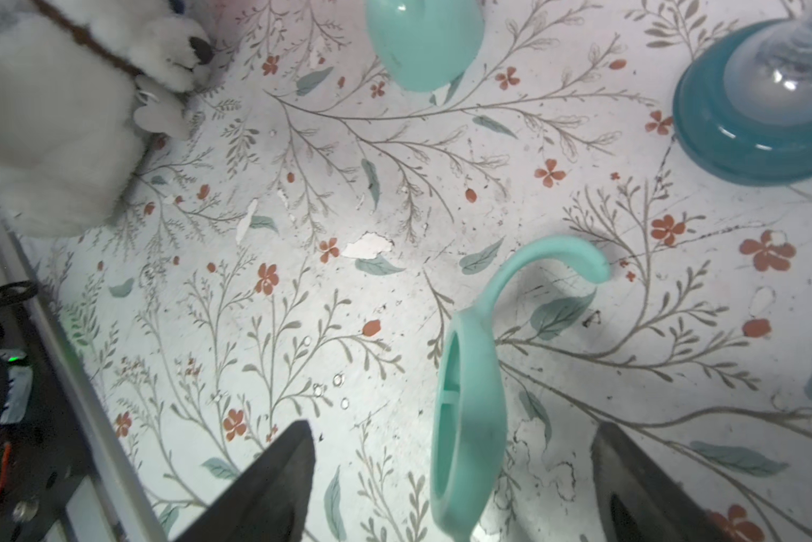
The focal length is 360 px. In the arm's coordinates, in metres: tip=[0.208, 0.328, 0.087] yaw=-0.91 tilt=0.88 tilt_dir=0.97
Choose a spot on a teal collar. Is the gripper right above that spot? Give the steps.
Teal collar: pixel (777, 115)
Going straight down, the gripper lands at: (468, 440)
Error right in the image ≈ 0.111 m
Error up in the image ≈ 0.104 m
Image right, in the arm's axes = (cos(yaw), sin(yaw)) = (cos(-0.91), sin(-0.91)) = (0.614, -0.790)
Image up, in the arm's axes = (-sin(yaw), cos(yaw)) = (0.790, 0.614)
Move = error right · image right + error up · image up = 0.111 · (0.614, -0.790) + 0.104 · (0.790, 0.614) = (0.150, -0.024) m
Target = tip + move = (0.208, 0.328) + (0.150, -0.024) = (0.358, 0.304) m
Distance to move = √(0.150² + (-0.024)²) = 0.152 m
Lined up (within 0.02 m)? 0.152 ≥ 0.02, so no
